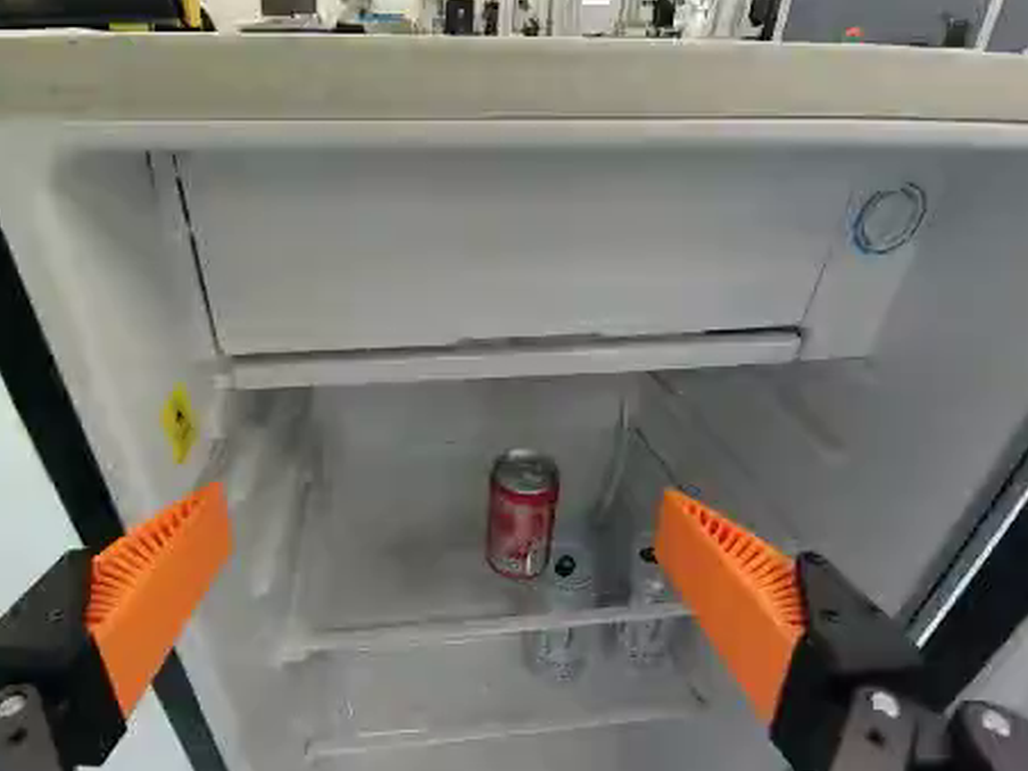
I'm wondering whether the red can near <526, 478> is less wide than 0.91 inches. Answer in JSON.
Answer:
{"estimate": false}
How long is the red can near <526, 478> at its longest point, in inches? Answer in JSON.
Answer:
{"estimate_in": 4.4}
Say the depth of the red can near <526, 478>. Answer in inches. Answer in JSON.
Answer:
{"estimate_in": 17.3}
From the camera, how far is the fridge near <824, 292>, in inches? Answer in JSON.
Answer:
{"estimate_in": 11.9}
